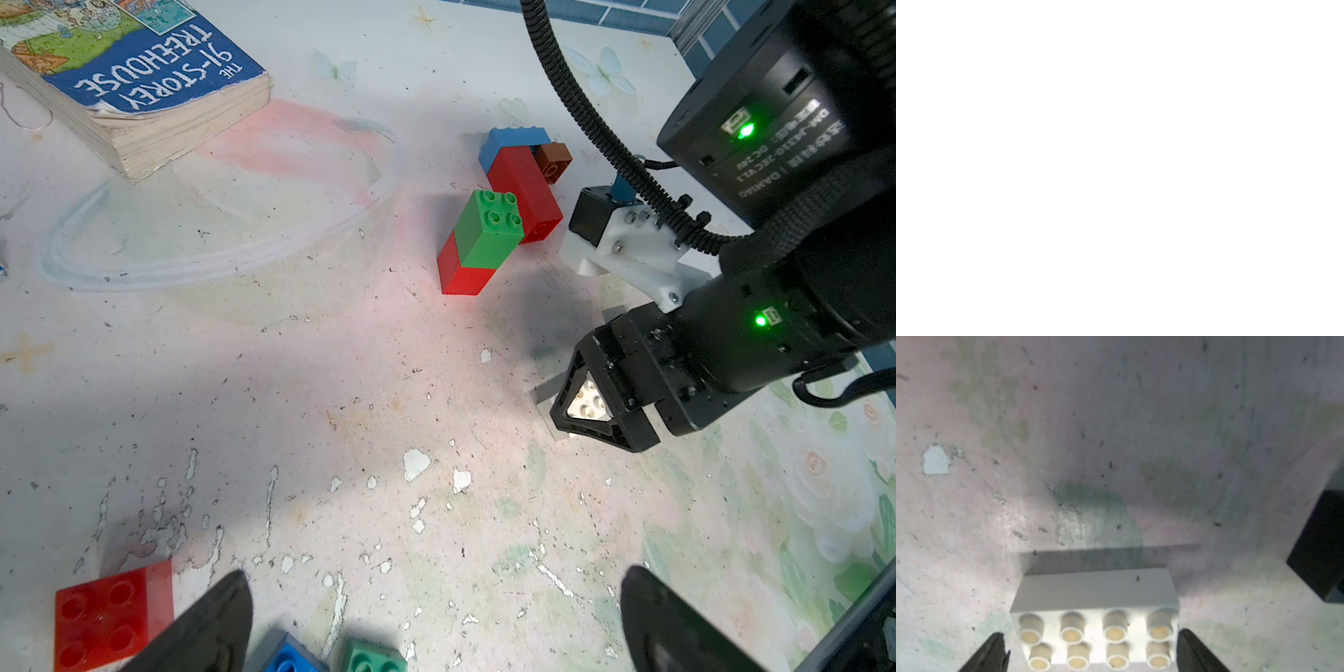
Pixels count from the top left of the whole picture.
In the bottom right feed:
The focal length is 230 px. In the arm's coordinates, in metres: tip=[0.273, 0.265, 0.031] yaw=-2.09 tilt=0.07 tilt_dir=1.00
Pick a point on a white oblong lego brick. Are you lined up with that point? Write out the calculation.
White oblong lego brick: at (1095, 616)
Where the gripper would land: (1087, 640)
Offset right in the picture ≈ 0.002 m
Offset up in the picture ≈ 0.014 m
Picture right, in the arm's axes = (cos(yaw), sin(yaw)) = (cos(-2.09), sin(-2.09)) = (-0.496, -0.868)
Picture up, in the arm's axes = (-sin(yaw), cos(yaw)) = (0.868, -0.496)
Move = offset right × picture right + offset up × picture up = 0.002 × (-0.496, -0.868) + 0.014 × (0.868, -0.496) = (0.011, -0.009) m
Goal = tip + move = (0.273, 0.265) + (0.011, -0.009) = (0.284, 0.256) m
Distance to move = √(0.011² + (-0.009)²) = 0.014 m
Lined up (within 0.02 m)? 0.014 < 0.02, so yes
